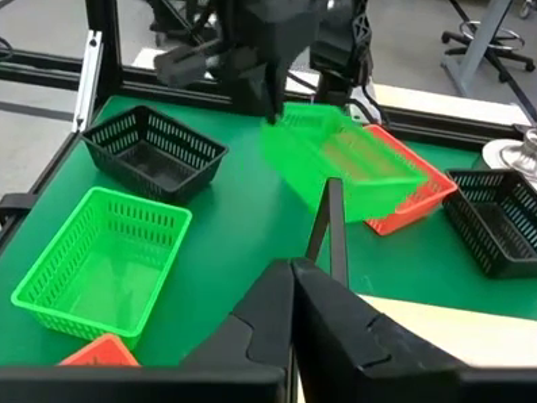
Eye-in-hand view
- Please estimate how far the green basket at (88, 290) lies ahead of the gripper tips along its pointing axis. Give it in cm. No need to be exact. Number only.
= 29
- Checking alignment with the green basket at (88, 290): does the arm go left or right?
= left
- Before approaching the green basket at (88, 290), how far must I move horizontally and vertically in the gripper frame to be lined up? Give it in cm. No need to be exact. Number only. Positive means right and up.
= (-17, -18)
